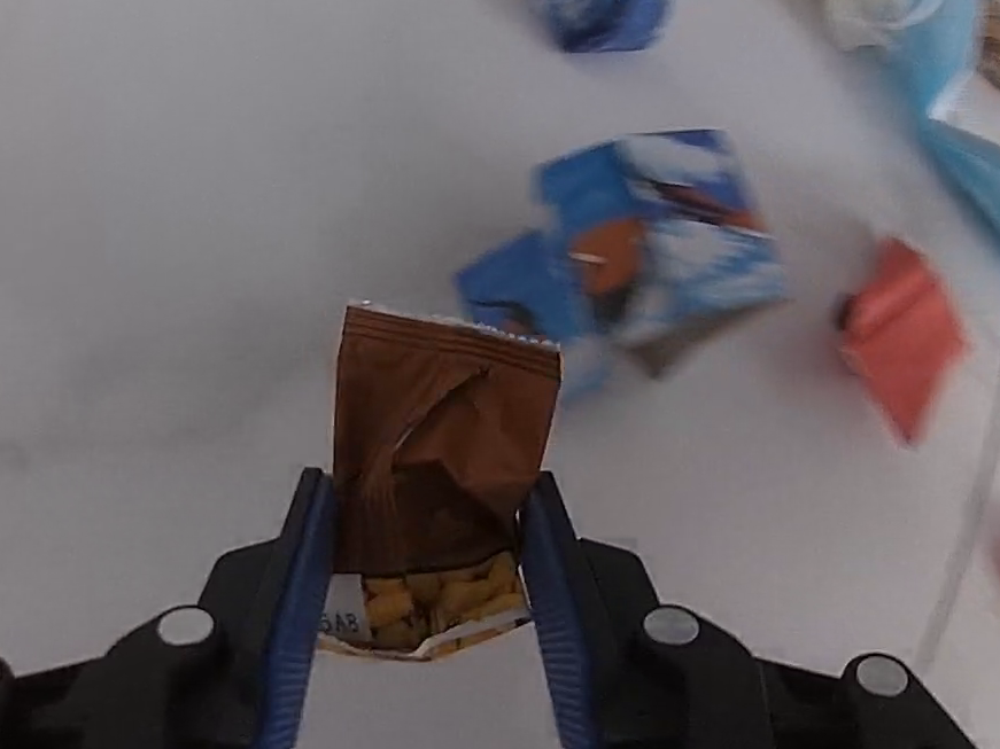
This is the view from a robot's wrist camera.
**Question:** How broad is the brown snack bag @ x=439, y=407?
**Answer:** 0.034 m.

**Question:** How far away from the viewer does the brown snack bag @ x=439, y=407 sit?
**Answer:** 0.111 m.

